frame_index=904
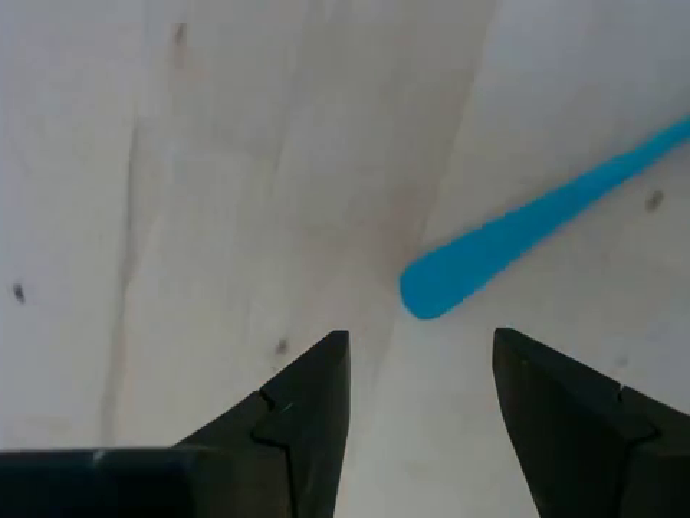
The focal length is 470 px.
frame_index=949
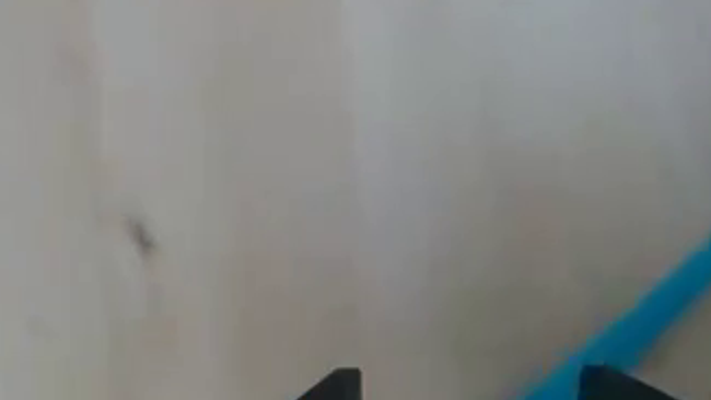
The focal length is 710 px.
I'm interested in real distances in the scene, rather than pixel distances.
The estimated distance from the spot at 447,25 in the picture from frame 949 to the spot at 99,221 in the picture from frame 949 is 7.3 centimeters.
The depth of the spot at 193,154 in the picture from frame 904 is 14.1 centimeters.
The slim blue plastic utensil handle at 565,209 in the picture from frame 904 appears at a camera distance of 12.2 centimeters.
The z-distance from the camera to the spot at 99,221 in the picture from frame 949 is 13.7 centimeters.
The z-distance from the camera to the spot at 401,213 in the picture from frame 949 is 12.2 centimeters.
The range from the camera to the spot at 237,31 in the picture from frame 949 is 13.2 centimeters.
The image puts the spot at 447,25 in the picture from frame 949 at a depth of 12.2 centimeters.
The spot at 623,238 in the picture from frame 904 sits 12.1 centimeters from the camera.
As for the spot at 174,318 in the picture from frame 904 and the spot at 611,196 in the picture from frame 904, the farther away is the spot at 174,318 in the picture from frame 904.
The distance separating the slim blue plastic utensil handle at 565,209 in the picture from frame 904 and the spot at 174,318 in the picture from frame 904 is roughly 12.5 centimeters.
